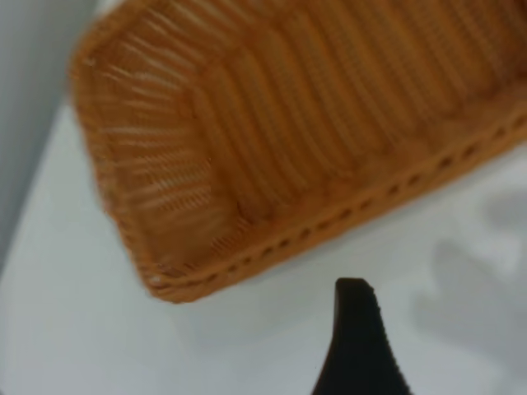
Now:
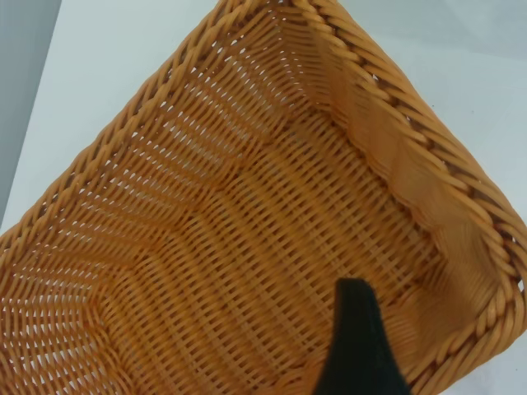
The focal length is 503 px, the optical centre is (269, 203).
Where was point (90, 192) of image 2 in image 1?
out of view
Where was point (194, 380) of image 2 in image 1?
[278, 167]
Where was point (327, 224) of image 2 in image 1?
[438, 20]
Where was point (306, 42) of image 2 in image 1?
out of view
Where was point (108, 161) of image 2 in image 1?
out of view
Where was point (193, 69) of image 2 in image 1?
out of view
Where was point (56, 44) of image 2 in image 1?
out of view
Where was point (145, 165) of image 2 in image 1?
out of view
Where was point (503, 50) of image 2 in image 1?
out of view
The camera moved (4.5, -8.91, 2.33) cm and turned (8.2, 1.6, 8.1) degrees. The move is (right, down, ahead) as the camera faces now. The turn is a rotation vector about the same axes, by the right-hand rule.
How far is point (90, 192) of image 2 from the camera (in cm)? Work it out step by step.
Same point in image 1: out of view, so can't triangulate
Depth by eye ≈ 29.8 cm
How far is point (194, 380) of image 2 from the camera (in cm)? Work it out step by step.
Same point in image 1: (278, 167)
Lens distortion: small
Without the rotation = (278, 167) rotated by (-8.2, -1.6, -8.1) degrees = (264, 239)
Shift in y = 239 - 380 = -141 px
Pixels from centre = 239 - 203 = 36 px
Depth = (focal length · move down - pixels from centre · move ahead) / shift = (503 · (-8.91) - 36 · 2.33) / (-141) = (-4481.73 - 83.88) / (-141) = -4565.61 / (-141) = 32.4 cm
